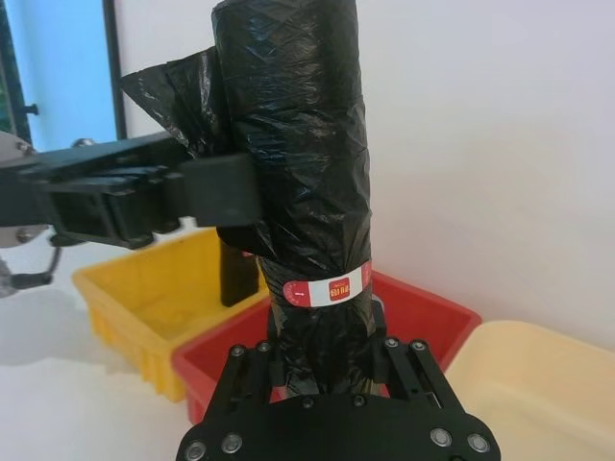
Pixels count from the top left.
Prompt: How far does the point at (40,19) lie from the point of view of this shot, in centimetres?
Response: Approx. 105.9 centimetres.

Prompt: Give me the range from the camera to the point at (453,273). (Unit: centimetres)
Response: Approx. 44.3 centimetres.

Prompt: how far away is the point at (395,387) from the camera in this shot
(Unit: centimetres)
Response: Approx. 13.6 centimetres.

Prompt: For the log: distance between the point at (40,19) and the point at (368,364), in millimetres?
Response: Approx. 1365 millimetres.

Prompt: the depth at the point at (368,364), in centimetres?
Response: Approx. 15.1 centimetres.

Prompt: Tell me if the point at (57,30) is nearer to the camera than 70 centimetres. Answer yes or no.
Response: No.

